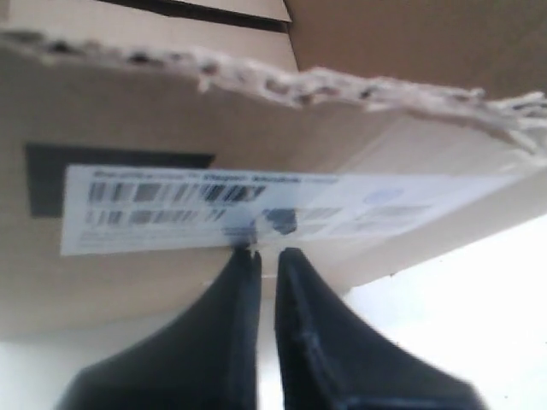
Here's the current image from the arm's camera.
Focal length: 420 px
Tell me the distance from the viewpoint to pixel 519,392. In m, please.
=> I'd say 0.280 meters.
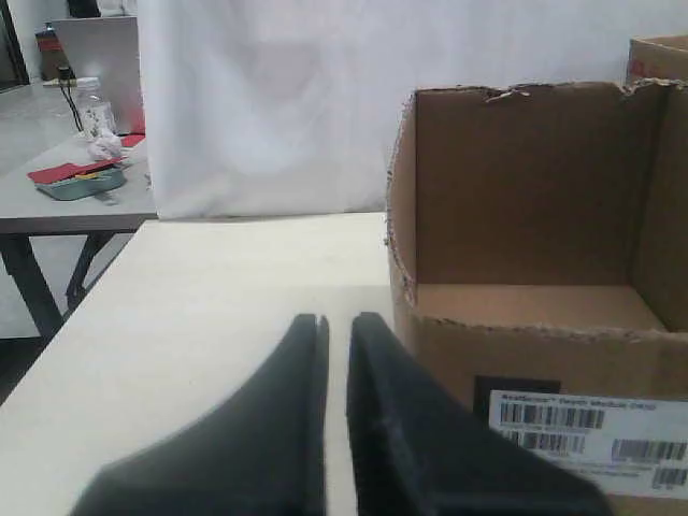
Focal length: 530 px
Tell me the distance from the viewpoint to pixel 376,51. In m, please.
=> I'd say 0.619 meters.
